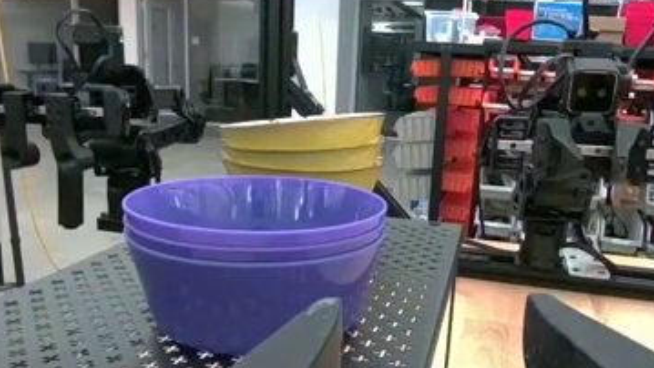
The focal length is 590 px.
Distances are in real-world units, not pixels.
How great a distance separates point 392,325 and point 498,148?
0.372 meters

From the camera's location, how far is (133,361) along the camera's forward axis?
254mm

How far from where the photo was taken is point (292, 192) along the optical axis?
13.15 inches

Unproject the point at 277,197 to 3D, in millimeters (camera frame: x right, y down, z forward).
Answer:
(-27, 8, 336)

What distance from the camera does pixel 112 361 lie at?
25.4 centimetres

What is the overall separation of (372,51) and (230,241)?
16.778 ft

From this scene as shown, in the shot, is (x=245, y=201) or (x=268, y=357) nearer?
(x=268, y=357)

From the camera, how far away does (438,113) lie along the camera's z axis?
307.1 cm

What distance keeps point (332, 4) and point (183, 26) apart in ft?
4.443

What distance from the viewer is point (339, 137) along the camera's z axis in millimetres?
397

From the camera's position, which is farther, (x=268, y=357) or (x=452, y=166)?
(x=452, y=166)

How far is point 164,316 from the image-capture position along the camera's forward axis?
260 mm

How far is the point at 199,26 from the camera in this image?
5374mm

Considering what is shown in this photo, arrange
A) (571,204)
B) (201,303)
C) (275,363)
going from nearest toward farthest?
(275,363) < (201,303) < (571,204)

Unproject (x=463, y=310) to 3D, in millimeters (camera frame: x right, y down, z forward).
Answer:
(157, 145, 648)

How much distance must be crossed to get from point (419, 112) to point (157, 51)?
3.064 m

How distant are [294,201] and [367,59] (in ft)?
16.437

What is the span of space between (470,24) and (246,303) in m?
3.099

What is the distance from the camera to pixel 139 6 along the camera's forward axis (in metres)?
5.391

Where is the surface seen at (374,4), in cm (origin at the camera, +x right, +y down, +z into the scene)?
(42.8, -157.4, 519.7)

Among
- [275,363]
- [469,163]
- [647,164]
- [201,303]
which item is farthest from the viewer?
[469,163]

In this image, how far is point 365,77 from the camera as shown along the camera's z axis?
5.228 m

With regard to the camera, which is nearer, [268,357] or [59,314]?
[268,357]
